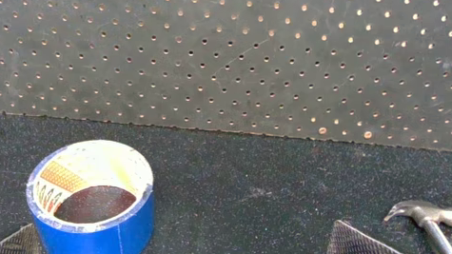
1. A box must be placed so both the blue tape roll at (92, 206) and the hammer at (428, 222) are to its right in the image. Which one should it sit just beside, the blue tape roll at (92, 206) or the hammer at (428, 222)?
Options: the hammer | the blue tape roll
the blue tape roll
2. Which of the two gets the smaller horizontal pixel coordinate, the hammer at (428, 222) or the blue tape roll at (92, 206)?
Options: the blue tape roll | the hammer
the blue tape roll
